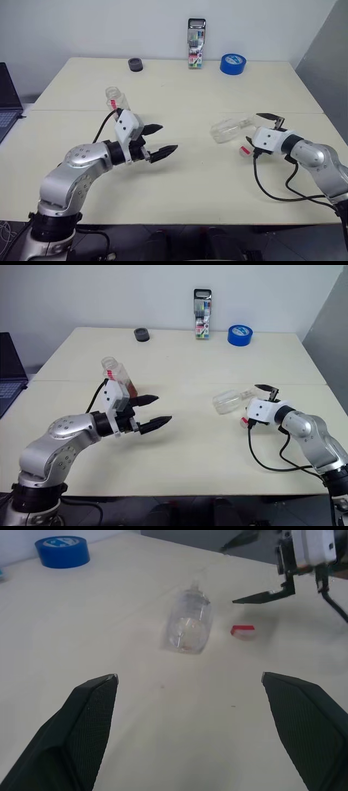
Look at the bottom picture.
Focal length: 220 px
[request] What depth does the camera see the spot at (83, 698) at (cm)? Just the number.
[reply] 7.1
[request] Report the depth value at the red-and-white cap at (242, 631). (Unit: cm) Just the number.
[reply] 33.5
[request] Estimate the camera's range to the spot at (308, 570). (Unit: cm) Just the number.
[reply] 24.2
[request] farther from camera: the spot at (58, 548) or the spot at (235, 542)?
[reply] spot at (58, 548)
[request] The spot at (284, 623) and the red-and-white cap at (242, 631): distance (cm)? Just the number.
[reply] 7.9
